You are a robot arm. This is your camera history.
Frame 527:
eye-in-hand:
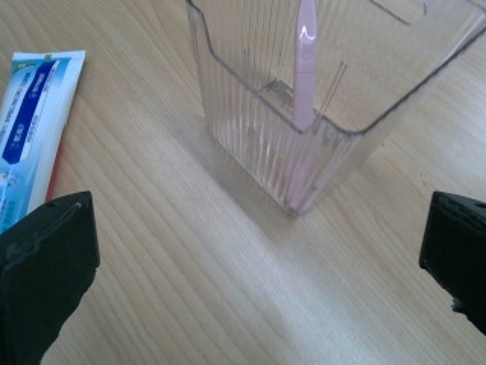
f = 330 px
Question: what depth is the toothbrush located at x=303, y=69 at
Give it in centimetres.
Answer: 19.0

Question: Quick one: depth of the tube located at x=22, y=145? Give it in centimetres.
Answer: 20.3

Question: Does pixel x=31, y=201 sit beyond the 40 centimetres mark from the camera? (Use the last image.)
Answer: nope

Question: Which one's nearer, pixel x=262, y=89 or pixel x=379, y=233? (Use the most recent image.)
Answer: pixel x=379, y=233

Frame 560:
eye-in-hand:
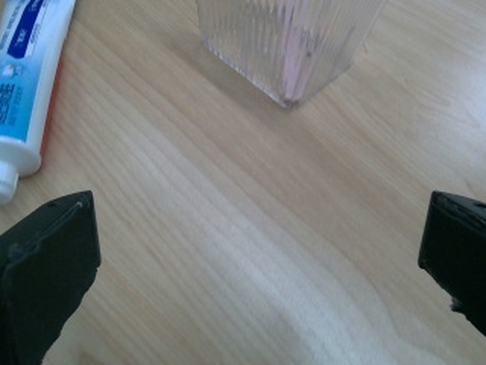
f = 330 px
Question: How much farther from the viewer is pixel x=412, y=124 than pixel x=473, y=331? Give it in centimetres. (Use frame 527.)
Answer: 6.5

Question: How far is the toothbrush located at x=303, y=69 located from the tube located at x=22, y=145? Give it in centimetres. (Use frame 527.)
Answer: 18.0

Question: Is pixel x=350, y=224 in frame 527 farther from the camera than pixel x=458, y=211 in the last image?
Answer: yep

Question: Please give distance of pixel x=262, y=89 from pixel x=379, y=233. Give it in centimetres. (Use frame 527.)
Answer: 14.2

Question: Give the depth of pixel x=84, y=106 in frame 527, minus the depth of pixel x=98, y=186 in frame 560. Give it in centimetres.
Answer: 5.7

